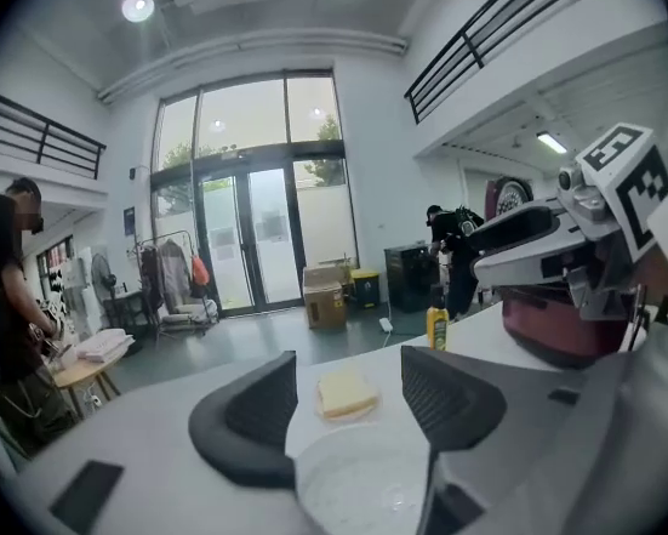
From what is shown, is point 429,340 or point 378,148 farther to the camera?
point 378,148

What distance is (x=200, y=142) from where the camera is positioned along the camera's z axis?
94.11 inches

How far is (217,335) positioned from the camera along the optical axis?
7.566 feet

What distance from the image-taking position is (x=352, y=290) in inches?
103.01

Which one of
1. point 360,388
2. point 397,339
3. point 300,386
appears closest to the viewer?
point 360,388

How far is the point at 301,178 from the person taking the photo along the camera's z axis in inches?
109.46

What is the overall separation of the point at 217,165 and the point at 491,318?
3.640 m

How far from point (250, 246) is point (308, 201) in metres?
1.174

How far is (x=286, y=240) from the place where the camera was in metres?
2.876

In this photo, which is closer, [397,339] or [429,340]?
[429,340]

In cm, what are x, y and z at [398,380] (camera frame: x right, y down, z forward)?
(14.6, 26.6, 37.8)

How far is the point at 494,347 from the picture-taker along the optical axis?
0.388 meters

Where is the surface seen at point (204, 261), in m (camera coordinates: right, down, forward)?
(-2.122, -0.081, 2.690)

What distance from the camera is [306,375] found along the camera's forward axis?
447 mm

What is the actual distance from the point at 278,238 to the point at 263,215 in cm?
43.8

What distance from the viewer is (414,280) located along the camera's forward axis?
7.090ft

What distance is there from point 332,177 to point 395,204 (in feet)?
3.722

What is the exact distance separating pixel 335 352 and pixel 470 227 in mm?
1670

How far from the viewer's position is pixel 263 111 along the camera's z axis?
2471mm

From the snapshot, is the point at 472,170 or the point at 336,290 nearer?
the point at 336,290

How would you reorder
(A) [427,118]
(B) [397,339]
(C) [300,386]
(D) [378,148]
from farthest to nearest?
1. (D) [378,148]
2. (A) [427,118]
3. (B) [397,339]
4. (C) [300,386]

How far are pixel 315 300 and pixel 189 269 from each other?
210.5cm

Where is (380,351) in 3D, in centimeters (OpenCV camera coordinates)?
(13.4, 25.1, 51.2)
